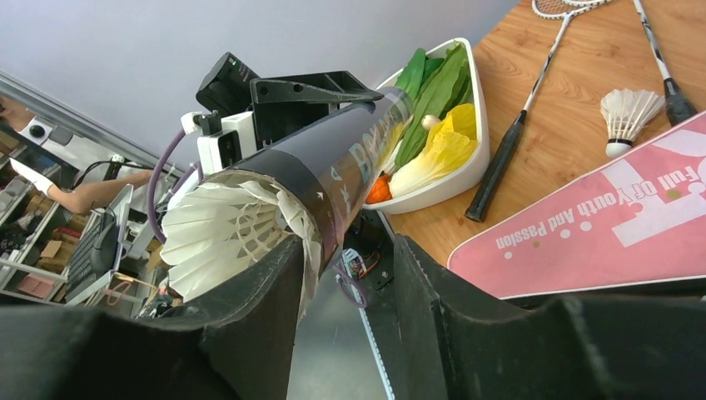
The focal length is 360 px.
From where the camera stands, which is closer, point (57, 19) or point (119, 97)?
point (57, 19)

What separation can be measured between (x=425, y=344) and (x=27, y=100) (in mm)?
898

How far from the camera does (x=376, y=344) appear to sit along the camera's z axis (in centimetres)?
59.6

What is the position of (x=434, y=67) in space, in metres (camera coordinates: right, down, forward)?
(0.171, -0.264, 0.720)

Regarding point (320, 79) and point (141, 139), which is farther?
point (141, 139)

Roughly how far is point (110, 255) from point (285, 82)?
21.43 inches

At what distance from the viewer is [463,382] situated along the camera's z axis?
0.063 meters

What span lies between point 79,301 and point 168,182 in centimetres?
29.8

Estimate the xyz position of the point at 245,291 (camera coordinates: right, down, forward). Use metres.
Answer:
(-0.025, 0.022, 0.086)

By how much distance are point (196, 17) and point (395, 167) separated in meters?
0.481

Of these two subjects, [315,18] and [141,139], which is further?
[141,139]

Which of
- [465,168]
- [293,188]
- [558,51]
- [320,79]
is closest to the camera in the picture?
[293,188]

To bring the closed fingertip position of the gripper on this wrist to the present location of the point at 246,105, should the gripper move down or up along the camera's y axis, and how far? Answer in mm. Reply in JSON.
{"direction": "up", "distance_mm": 127}

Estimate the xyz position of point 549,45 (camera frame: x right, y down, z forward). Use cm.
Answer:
(36.4, -27.7, 64.2)

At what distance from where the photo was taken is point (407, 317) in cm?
11.0

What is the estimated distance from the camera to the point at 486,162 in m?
0.586

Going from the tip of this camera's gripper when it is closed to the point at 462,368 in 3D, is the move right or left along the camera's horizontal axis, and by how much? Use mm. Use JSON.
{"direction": "right", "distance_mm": 25}

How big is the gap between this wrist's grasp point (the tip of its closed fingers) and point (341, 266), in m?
0.617

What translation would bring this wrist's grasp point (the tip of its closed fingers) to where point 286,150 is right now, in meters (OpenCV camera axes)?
(-0.024, -0.041, 0.023)

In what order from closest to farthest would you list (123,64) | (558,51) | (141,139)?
(558,51) → (123,64) → (141,139)

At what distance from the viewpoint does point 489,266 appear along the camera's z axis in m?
0.498

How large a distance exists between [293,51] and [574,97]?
536 mm

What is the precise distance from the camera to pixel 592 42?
0.580m

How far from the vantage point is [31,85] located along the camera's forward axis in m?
0.678

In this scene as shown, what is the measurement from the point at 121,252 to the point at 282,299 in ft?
2.257

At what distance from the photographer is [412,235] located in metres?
0.660

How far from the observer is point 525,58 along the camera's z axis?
26.37 inches
